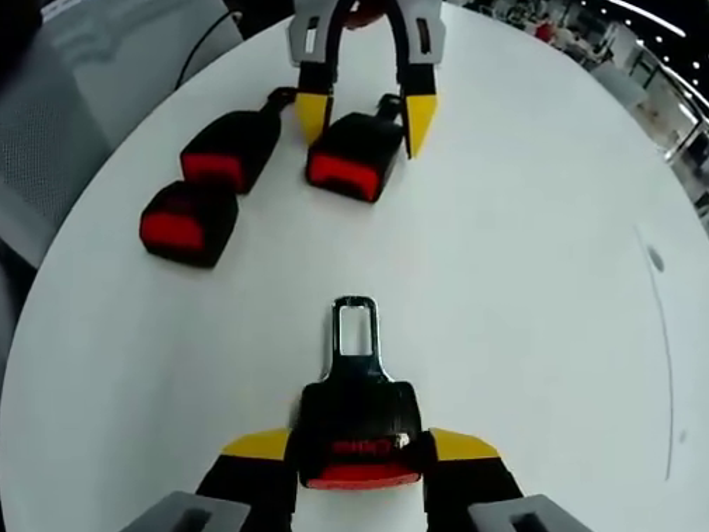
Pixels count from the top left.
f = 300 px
Give the depth of pixel (118, 218) relative to the camera.
1) 29.2 cm 2) 17.0 cm
2
Compute the norm of the vector from pixel (118, 218) to pixel (483, 281).
1) 13.8 cm 2) 26.2 cm 3) 49.9 cm
2
Is pixel (139, 449) farther from the camera than pixel (486, 138), or is it the other way around?
1) pixel (486, 138) 2) pixel (139, 449)
1
